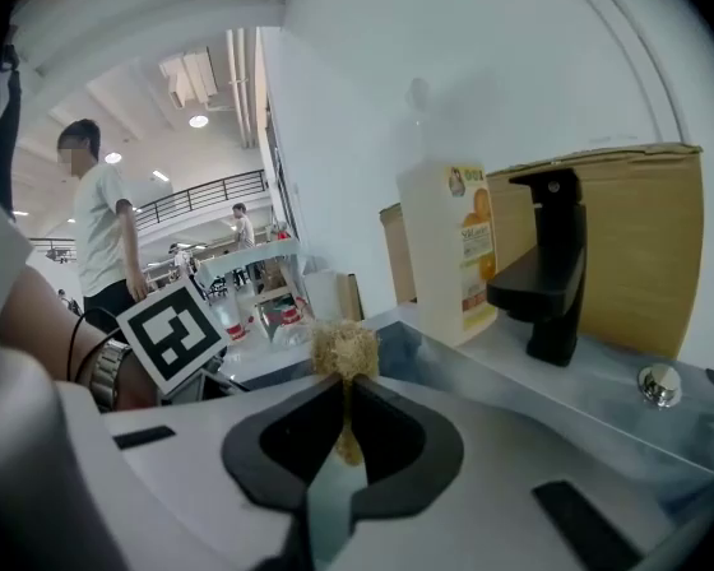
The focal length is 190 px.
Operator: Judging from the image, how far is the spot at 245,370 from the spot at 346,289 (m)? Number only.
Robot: 0.738
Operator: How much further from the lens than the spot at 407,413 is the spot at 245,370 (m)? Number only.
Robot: 0.195
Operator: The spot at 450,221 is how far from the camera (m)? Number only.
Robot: 0.173
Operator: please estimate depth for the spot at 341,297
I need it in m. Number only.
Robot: 1.063
